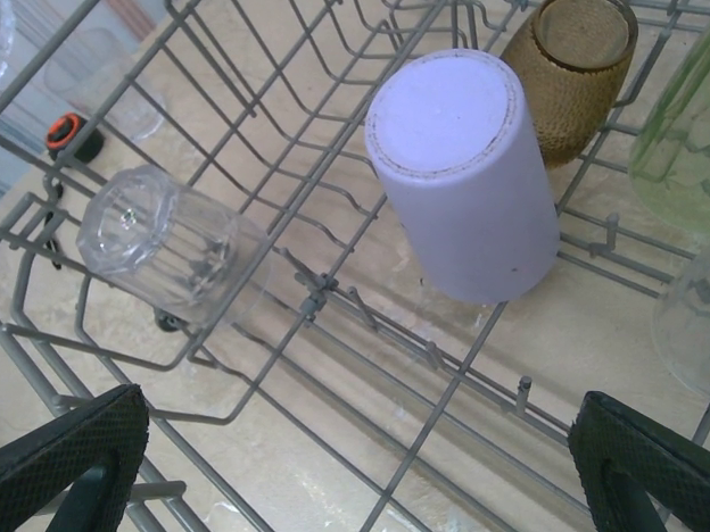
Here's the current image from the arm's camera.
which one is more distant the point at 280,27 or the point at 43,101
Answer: the point at 43,101
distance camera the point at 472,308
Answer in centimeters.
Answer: Estimated at 30.4 cm.
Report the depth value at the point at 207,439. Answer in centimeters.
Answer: Maybe 32.8 cm.
